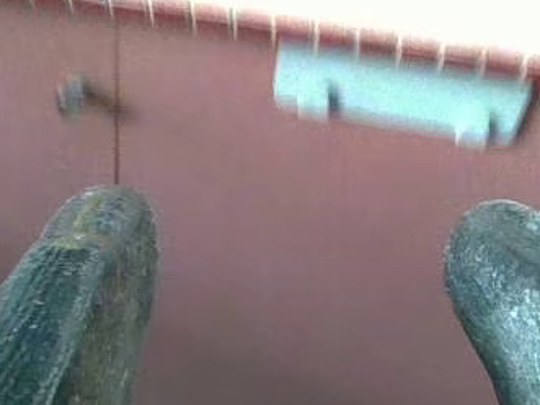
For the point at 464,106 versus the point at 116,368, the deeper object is the point at 464,106.
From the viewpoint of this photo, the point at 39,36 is 0.38 metres away.
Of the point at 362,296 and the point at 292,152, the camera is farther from the point at 362,296.
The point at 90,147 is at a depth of 0.43 metres.
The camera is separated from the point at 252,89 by 0.39 metres.
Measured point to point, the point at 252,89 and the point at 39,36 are 0.13 metres apart.
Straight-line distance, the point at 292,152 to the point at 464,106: 0.11 metres.
